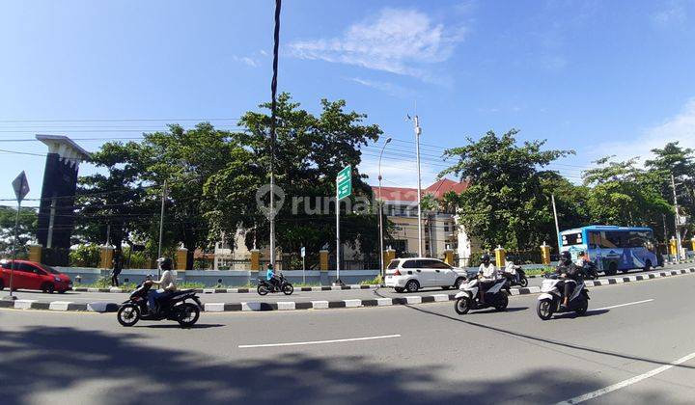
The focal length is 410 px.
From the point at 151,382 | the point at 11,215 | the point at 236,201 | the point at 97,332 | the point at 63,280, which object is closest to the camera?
the point at 151,382

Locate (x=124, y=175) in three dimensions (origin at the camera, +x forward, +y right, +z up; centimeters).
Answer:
(3800, -2085, 248)

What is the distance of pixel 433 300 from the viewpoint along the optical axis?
551 inches

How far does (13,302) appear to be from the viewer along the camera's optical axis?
38.3 ft

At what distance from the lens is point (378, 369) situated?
5.37 metres

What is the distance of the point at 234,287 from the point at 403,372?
21.2 metres

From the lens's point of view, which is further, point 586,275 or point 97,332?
point 586,275

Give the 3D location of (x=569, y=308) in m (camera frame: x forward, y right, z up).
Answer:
(9.73, 5.29, -2.52)

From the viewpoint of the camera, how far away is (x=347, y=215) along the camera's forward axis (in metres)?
32.7

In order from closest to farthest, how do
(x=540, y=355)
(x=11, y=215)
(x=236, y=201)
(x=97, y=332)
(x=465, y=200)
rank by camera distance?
1. (x=540, y=355)
2. (x=97, y=332)
3. (x=236, y=201)
4. (x=465, y=200)
5. (x=11, y=215)

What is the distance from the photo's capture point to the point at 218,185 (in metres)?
30.9

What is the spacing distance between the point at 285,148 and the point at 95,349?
26609 millimetres

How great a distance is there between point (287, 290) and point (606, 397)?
15935 mm

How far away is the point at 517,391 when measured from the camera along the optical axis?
4539mm

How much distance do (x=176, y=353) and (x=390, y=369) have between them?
3230mm

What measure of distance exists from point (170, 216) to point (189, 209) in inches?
67.4

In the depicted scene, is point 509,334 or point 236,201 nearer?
point 509,334

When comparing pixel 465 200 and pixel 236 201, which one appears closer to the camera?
pixel 236 201

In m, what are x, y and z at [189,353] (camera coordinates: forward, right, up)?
(6.13, -2.38, -2.27)

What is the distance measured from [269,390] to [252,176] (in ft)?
87.6

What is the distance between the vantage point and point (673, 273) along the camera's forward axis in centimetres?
2473

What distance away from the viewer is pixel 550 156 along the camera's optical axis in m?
36.7

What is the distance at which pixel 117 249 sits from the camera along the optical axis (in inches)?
1463
